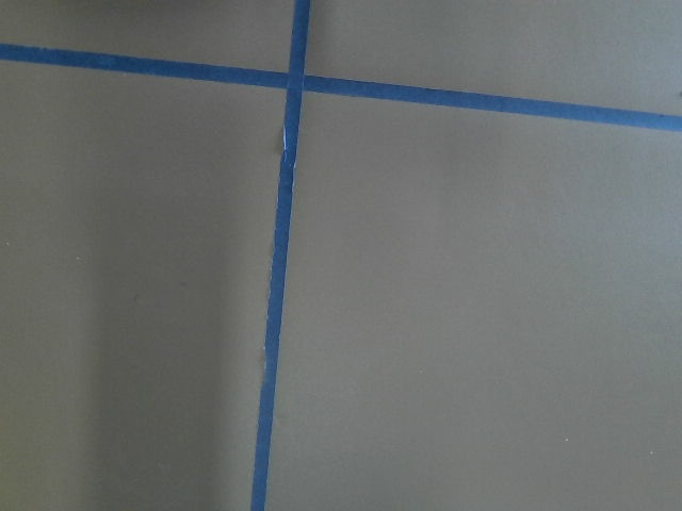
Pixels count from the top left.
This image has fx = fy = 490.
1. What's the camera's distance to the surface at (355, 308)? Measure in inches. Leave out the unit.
13.2
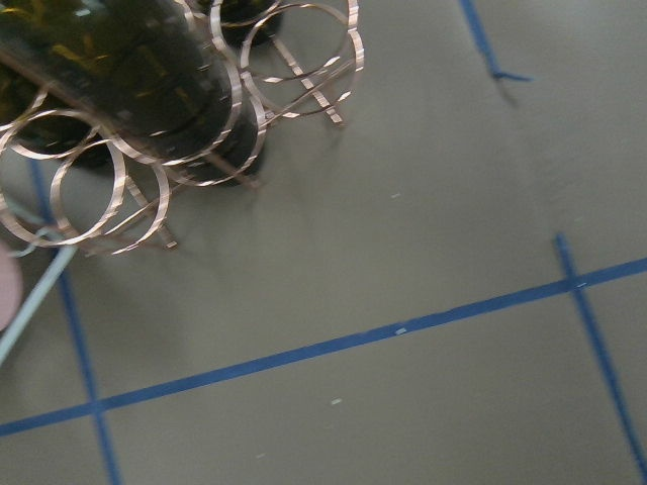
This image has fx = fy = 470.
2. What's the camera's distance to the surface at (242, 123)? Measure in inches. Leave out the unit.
12.4
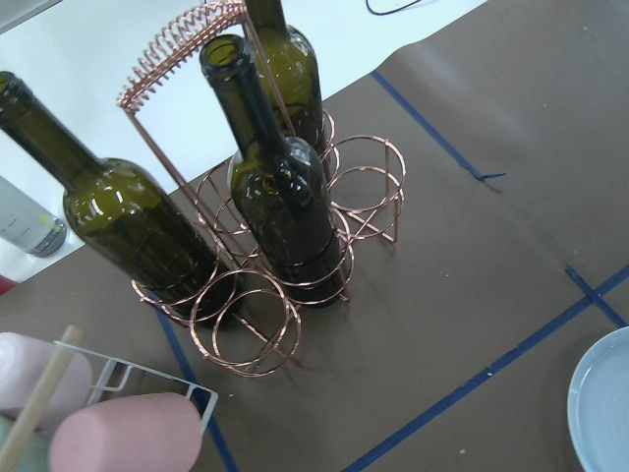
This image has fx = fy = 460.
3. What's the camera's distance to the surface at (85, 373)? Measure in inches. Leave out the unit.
17.4
